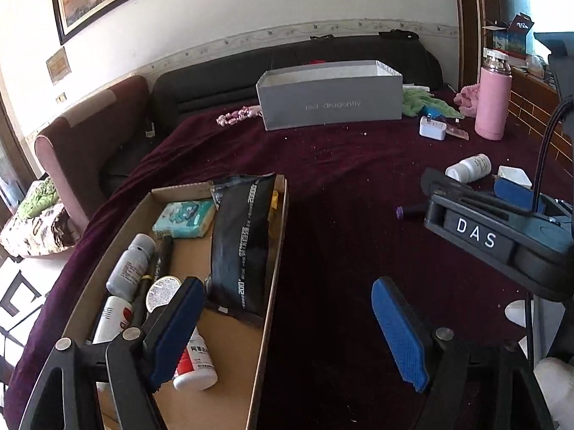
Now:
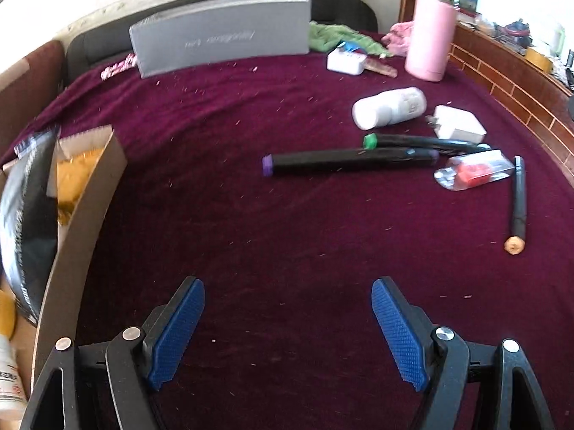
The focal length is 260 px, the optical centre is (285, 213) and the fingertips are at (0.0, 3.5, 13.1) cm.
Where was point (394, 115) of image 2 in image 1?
[472, 174]
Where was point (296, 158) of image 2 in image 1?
[416, 208]
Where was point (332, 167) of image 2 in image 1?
[439, 214]
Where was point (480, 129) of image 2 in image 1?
[530, 184]
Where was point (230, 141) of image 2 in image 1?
[367, 194]
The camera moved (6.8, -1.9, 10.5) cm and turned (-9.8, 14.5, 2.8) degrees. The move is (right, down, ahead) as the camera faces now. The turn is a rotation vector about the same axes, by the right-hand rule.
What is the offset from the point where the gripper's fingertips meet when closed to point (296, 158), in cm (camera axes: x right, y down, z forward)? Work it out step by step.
In image 1: (416, 208)
Lens distortion: too large to triangulate
Depth ~ 18.5 cm
Right of the camera = (x - centre x) * depth / focal length = (296 - 285) * 18.5 / 260 = 0.8 cm
Down from the camera = (y - centre y) * depth / focal length = (158 - 213) * 18.5 / 260 = -3.9 cm
Offset = (right, down, depth) - fingertips = (0.8, -3.9, 18.5) - (0.0, 3.5, 13.1) = (0.8, -7.4, 5.4) cm
Between the fingers? no
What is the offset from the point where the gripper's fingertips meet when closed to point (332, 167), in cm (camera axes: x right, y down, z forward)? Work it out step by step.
In image 1: (439, 214)
Lens distortion: too large to triangulate
Depth ~ 19.0 cm
Right of the camera = (x - centre x) * depth / focal length = (332 - 285) * 19.0 / 260 = 3.4 cm
Down from the camera = (y - centre y) * depth / focal length = (167 - 213) * 19.0 / 260 = -3.4 cm
Offset = (right, down, depth) - fingertips = (3.4, -3.4, 19.0) - (0.0, 3.5, 13.1) = (3.4, -6.9, 5.9) cm
Between the fingers? no
